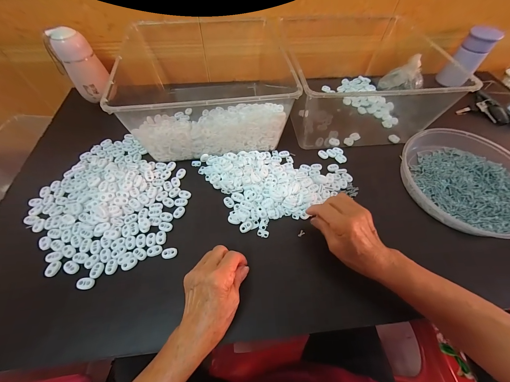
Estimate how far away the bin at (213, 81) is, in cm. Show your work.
Endpoints: (104, 92), (302, 92)
Real size: about 42.2 cm
Apparent size = 302 - 104 = 198 px
Focal length: about 220 px
Distance from the camera = focal length * real size / apparent size = 220 * 42.2 / 198 = 46.9 cm
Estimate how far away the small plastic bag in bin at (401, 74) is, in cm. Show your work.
Endpoints: (377, 82), (423, 82)
Real size: about 11.7 cm
Apparent size = 423 - 377 = 46 px
Distance from the camera = focal length * real size / apparent size = 220 * 11.7 / 46 = 56.0 cm
